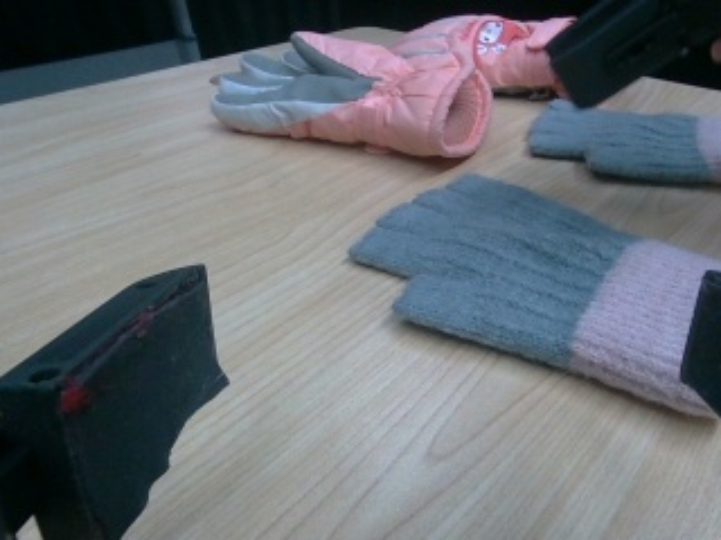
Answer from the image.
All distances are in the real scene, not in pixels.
distance from the spot at pixel column 357, row 309 to the spot at pixel column 316, row 514 is roughly 0.082 m
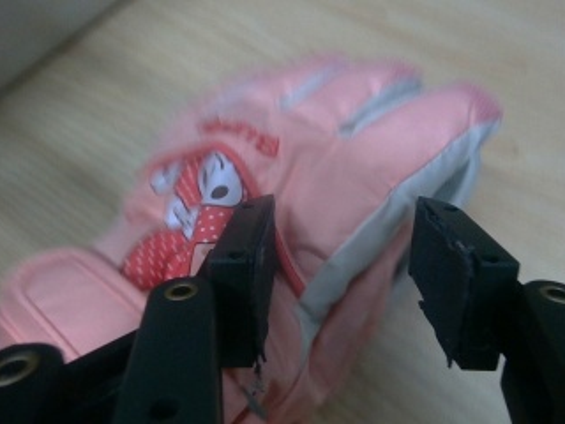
distance from the spot at pixel column 375, row 55 to the spot at pixel column 235, row 46 is roughly 0.090 m
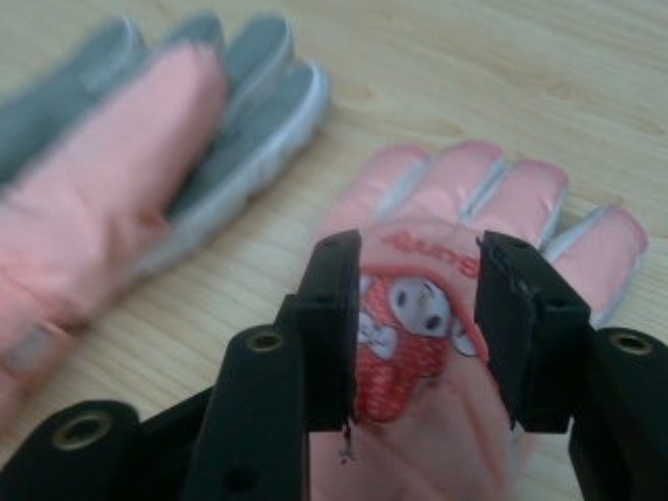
distance from the spot at pixel column 426, row 291 to the spot at pixel column 543, row 61 is roughly 0.183 m
